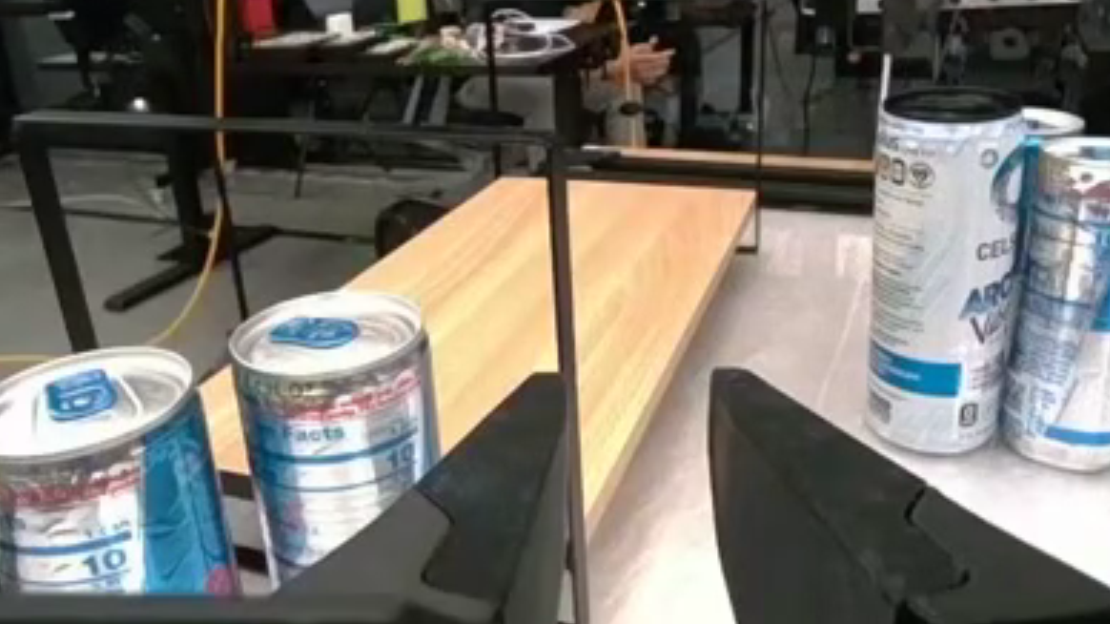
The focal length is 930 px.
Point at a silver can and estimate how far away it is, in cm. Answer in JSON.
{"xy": [327, 353], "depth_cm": 23.9}
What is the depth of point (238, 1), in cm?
246.6
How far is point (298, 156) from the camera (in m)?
3.867
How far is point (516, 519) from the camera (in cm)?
6.9
